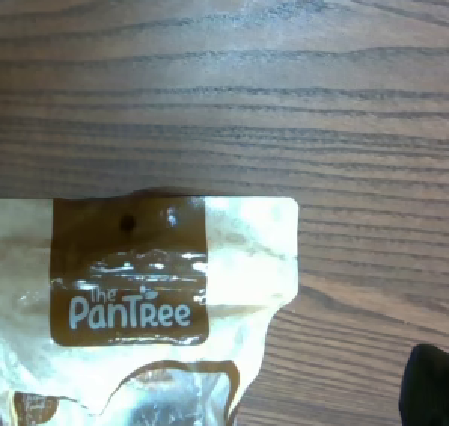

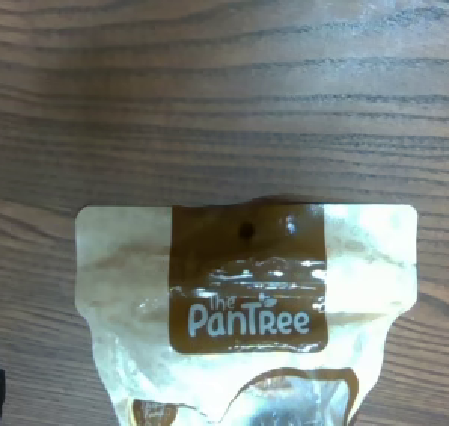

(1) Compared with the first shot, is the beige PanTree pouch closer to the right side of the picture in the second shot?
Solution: yes
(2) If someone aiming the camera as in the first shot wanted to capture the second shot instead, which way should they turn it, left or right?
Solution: left
